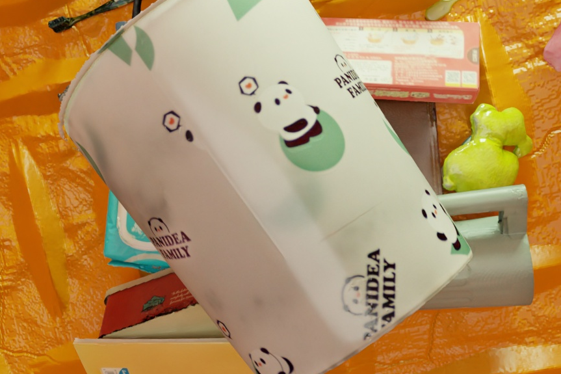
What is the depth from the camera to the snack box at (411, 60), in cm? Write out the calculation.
Edges: (324, 23), (480, 28)
Physical span across the view ≈ 14.7 cm
Apparent span = √((480 − 324)² + (28 − 23)²) = 156 px
Focal length ≈ 600 px
Distance from the camera = focal length × physical span / apparent span = 600 × 14.7 / 156 = 56.5 cm
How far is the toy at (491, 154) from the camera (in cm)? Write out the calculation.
Edges: (451, 151), (531, 150)
Physical span across the view ≈ 7.4 cm
Apparent span = √((531 − 451)² + (151 − 150)²) = 80 px
Distance from the camera = focal length × physical span / apparent span = 600 × 7.4 / 80 = 55.5 cm
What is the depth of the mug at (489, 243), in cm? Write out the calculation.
Edges: (478, 190), (478, 307)
Physical span across the view ≈ 10.6 cm
Apparent span = 307 − 190 = 117 px
Distance from the camera = focal length × physical span / apparent span = 600 × 10.6 / 117 = 54.4 cm
